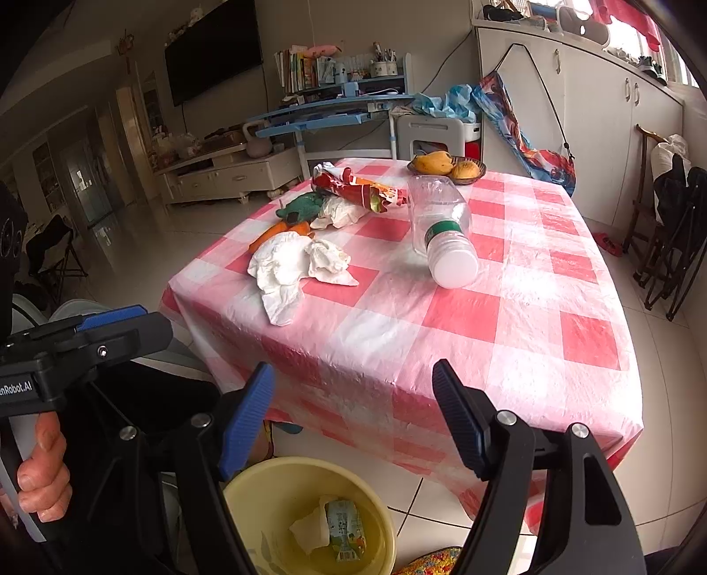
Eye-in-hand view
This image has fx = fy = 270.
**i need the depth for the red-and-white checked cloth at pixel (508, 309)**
0.192m

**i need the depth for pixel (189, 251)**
1.331m

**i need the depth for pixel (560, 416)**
0.119m

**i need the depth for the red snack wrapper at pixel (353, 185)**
0.292m

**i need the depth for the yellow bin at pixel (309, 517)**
0.363m

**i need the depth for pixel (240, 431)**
0.075m

